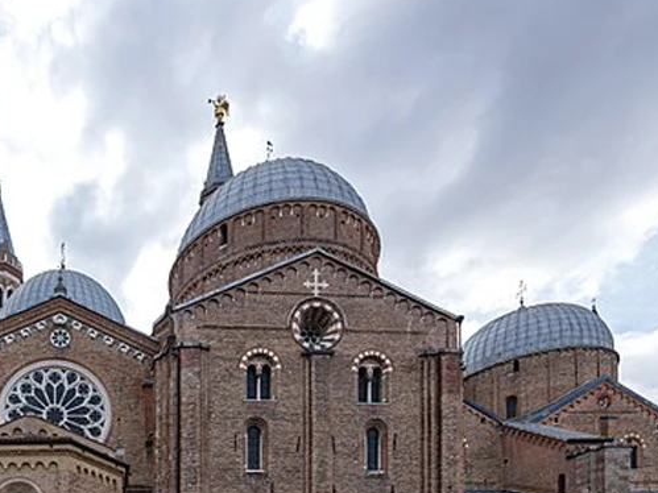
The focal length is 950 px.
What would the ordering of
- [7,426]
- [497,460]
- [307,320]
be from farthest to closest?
1. [497,460]
2. [307,320]
3. [7,426]

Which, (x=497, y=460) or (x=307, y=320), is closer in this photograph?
(x=307, y=320)

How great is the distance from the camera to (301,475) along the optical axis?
32301 millimetres

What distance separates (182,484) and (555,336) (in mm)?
22740

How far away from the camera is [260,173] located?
4296 cm

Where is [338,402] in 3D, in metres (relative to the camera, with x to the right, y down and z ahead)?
(0.31, 5.43, 33.08)

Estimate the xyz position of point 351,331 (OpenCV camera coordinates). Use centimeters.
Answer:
(78, 302, 3379)

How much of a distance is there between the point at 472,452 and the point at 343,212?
38.0 feet

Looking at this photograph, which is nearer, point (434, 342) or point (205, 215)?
point (434, 342)

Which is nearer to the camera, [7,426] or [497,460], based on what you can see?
[7,426]

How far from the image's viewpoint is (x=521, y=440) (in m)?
39.1

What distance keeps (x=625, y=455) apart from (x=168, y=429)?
53.2 ft

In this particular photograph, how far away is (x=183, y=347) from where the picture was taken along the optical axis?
105 feet

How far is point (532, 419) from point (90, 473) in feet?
72.4

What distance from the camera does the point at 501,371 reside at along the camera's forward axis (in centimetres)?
4776

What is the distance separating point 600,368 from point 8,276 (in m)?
45.6

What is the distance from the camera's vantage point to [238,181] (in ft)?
143

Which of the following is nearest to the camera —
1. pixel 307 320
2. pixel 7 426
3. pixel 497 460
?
pixel 7 426

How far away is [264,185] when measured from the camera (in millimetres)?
42137

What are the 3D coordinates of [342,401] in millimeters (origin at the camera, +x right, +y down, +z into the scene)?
(444, 5394, 33154)

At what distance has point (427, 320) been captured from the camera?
3441 centimetres

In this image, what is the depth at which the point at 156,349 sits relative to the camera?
3610 cm

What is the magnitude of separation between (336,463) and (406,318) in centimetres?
572
